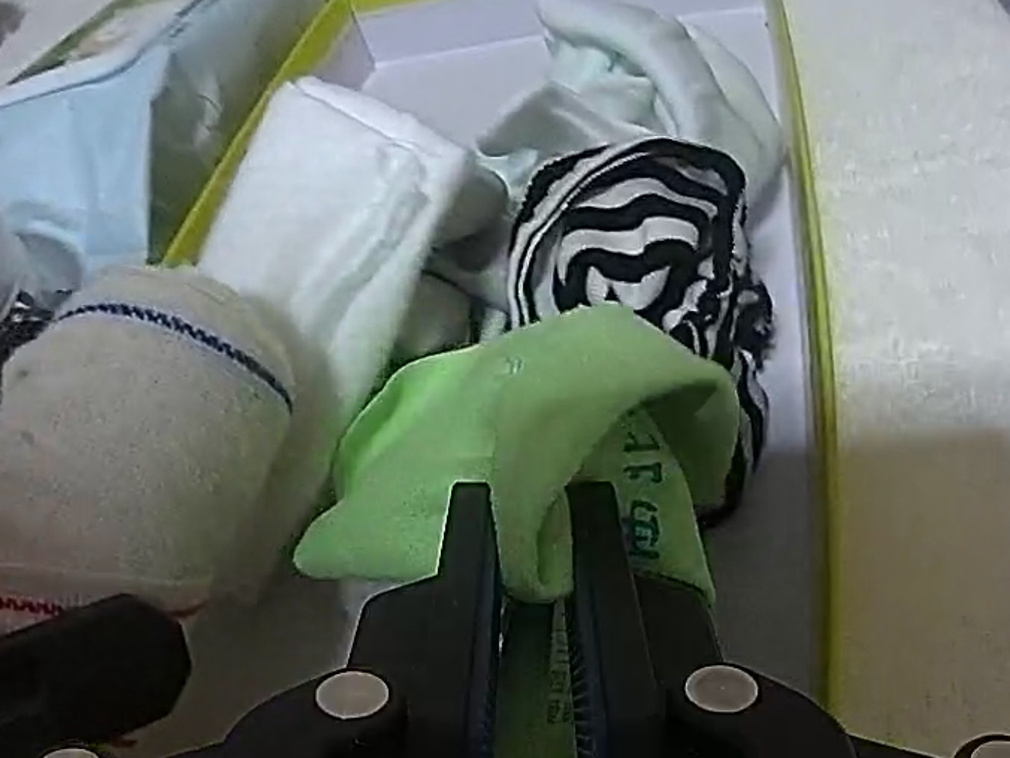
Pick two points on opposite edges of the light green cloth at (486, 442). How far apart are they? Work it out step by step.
True size ~ 6.1 cm
Edges: (350, 427), (727, 471)
Apparent size = sqrt((727 - 350)**2 + (471 - 427)**2) = 380 px
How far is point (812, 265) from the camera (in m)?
0.17
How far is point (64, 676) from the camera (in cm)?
10.0
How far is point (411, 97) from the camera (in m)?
0.31
